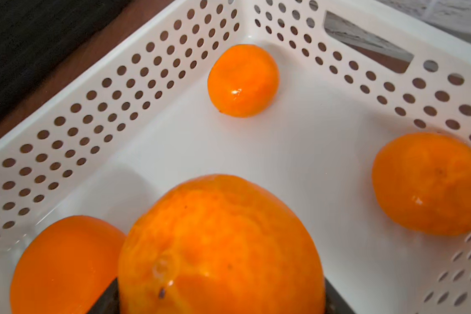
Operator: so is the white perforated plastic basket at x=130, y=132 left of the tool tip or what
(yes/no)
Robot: Yes.
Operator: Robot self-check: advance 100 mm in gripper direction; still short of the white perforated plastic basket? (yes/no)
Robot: Yes.
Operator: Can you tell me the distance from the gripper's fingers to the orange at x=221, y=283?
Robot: Approximately 33 mm.
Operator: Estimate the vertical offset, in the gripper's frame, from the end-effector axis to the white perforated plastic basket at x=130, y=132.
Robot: Down 28 mm.
